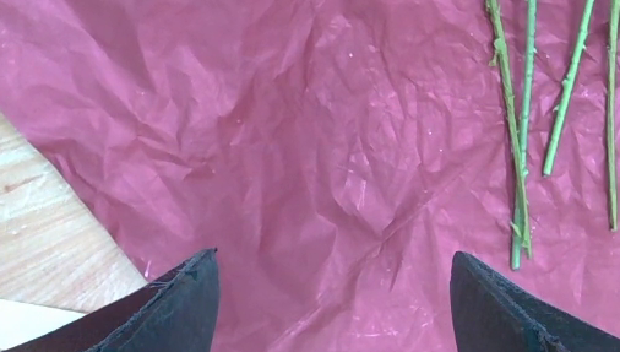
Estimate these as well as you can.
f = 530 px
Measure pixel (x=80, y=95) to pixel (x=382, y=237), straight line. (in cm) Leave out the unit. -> 19.3
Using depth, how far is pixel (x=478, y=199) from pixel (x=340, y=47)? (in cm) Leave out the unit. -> 13.0
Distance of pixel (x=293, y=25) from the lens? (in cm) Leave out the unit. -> 32.9
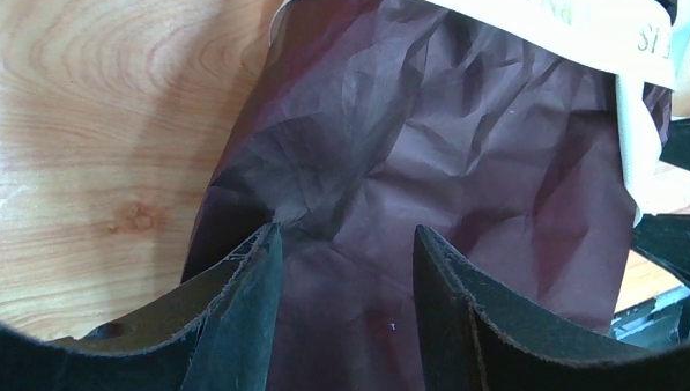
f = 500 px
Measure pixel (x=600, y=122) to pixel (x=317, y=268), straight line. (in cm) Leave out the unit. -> 12.3
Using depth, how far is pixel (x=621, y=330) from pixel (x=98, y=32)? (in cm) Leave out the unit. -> 37.4
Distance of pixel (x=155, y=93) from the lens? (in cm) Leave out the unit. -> 15.2
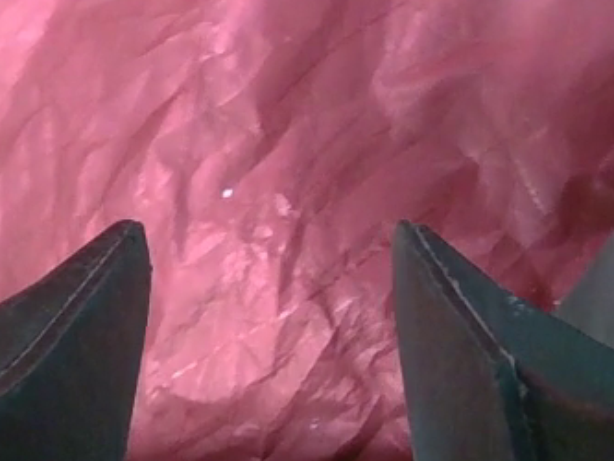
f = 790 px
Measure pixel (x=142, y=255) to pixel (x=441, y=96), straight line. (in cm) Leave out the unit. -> 8.6
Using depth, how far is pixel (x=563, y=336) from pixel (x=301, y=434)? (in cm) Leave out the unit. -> 14.2
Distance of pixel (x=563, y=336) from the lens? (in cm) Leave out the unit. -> 9.4
